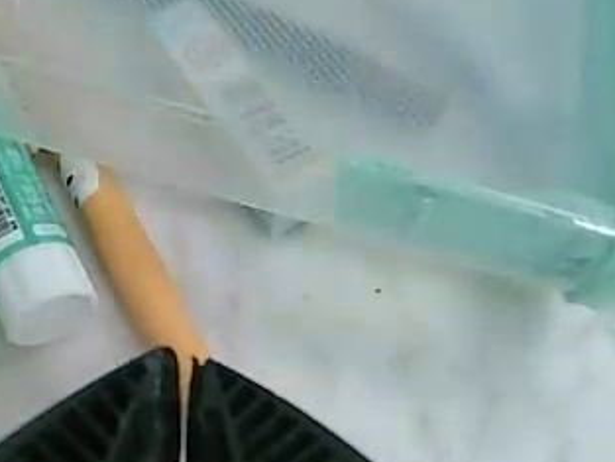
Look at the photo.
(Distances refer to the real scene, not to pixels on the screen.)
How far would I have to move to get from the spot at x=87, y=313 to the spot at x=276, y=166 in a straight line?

About 1.9 inches

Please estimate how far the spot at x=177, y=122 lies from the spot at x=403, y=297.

About 2.4 inches

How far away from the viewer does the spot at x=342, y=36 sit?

About 8.7 inches

